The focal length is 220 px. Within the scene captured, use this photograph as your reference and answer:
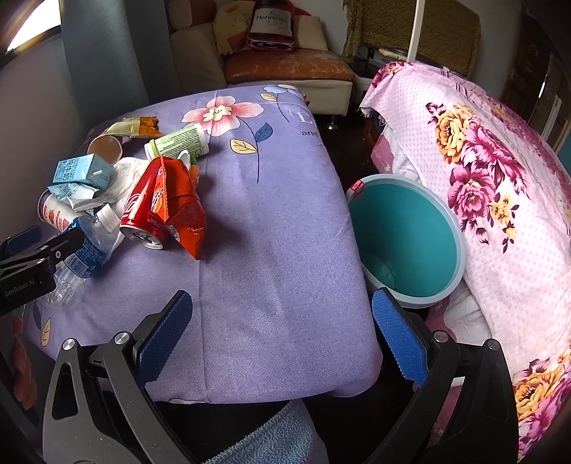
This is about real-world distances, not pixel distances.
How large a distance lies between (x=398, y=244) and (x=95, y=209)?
559mm

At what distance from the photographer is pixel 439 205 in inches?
12.77

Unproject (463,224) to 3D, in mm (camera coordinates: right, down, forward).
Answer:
(346, -10, 315)

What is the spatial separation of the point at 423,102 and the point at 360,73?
40.48 inches

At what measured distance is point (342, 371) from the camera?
155 mm

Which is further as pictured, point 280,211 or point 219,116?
point 219,116

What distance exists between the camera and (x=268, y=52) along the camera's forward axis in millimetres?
898

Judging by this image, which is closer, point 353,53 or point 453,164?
point 453,164

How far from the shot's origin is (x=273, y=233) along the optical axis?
0.752 feet

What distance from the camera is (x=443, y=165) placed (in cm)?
36.5

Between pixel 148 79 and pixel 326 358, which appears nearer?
pixel 326 358

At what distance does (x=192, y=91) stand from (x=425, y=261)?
3.660 ft

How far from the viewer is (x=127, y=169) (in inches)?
9.79

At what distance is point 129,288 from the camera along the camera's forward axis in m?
0.193

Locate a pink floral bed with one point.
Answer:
[500, 178]

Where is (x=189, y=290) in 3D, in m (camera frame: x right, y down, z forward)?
(-0.090, 0.058, 0.195)

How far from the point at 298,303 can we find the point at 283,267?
1.49 inches

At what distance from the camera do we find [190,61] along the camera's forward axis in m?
0.702
